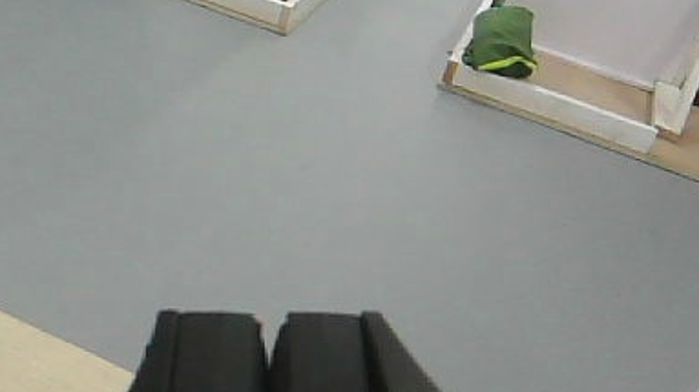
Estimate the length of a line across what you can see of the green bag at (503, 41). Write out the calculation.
Actual size ≈ 18.2 cm
Endpoints: (471, 41), (530, 41)
Apparent size = 530 - 471 = 59 px
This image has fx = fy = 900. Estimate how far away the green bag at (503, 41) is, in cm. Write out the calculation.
Depth = focal length × actual size / apparent size = 900 × 18.2 / 59 = 277.6 cm
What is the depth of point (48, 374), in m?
1.476
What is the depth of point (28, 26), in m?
2.569
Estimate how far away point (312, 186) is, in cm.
215.2
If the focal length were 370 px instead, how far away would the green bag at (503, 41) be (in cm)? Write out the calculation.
Depth = focal length × actual size / apparent size = 370 × 18.2 / 59 = 114.1 cm
